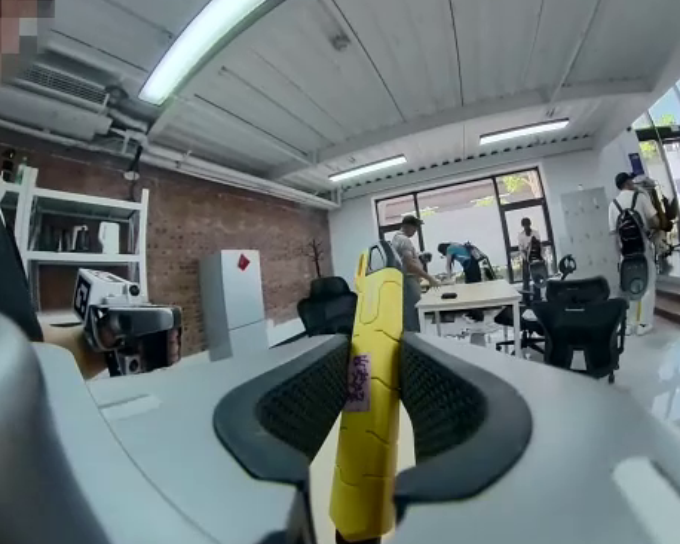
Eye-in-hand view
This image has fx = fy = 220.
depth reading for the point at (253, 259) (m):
2.8
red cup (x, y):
No red cup in this image
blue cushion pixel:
Blue cushion not found
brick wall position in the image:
(178, 240)
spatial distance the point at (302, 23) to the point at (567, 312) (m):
2.4
